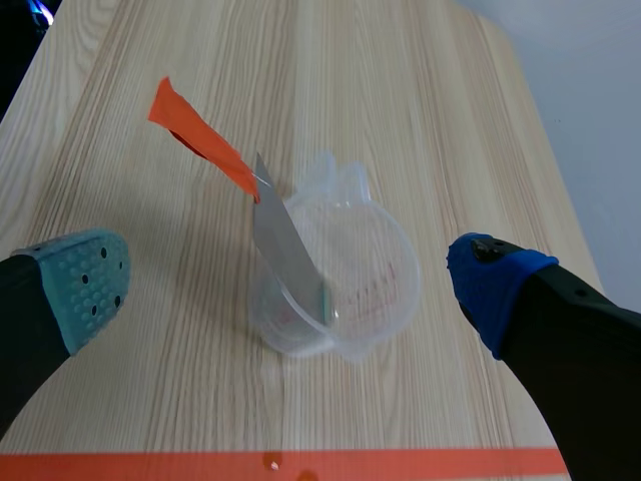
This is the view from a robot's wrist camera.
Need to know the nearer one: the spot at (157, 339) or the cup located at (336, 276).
spot at (157, 339)
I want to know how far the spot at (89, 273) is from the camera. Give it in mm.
92
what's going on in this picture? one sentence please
a clear plastic cup with a metal blade-like tool standing in it sits on a light wood surface, between two gripper fingers.
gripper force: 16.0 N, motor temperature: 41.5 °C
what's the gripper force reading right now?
the gripper force is 16.0 N.
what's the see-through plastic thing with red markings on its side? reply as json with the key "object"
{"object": "measuring cup"}
